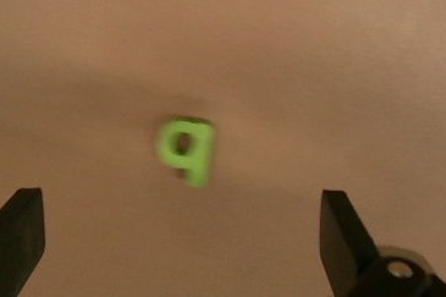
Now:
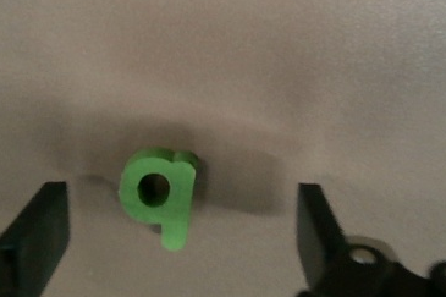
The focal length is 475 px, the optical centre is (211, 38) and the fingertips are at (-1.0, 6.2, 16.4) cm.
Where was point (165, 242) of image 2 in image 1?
[190, 181]
